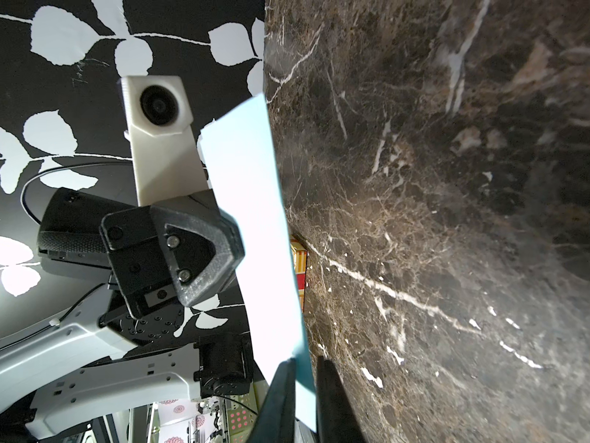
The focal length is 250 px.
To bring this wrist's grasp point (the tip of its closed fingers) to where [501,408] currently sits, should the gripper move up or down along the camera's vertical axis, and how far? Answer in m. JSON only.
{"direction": "down", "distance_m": 0.036}

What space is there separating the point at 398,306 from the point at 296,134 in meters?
0.267

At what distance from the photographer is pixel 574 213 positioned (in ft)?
0.313

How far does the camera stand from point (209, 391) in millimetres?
374

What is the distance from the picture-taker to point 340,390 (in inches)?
2.92

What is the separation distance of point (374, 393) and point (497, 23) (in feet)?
0.837

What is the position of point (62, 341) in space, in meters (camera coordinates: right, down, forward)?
(-0.231, 0.112, 0.250)

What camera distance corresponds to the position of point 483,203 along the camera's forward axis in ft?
0.418

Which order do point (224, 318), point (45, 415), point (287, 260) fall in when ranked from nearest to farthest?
point (287, 260) → point (45, 415) → point (224, 318)

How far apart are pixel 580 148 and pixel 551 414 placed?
0.106 m

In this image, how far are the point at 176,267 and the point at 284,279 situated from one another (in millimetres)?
92

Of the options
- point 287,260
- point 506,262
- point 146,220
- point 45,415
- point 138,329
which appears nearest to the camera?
point 287,260

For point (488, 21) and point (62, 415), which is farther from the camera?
point (62, 415)

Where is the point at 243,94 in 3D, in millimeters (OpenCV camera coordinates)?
(-118, -273, 583)

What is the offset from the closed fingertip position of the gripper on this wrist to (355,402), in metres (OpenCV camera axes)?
(0.059, 0.120, 0.154)

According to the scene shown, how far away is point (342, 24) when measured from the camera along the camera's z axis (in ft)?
0.799

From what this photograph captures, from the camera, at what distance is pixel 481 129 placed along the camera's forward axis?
0.127 meters

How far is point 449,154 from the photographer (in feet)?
0.473

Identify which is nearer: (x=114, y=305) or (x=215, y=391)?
(x=114, y=305)

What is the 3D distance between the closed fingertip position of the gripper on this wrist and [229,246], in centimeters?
5.7

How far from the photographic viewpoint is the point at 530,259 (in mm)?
109

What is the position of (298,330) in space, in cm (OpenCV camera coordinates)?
(0.1, 3.8, 9.1)

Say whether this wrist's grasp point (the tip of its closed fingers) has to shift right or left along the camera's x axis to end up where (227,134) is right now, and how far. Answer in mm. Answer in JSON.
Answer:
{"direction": "left", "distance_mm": 29}

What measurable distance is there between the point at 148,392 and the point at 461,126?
0.452 meters

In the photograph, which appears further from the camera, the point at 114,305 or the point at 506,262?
the point at 114,305

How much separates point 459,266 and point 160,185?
194 millimetres

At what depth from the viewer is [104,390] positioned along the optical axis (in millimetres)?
328
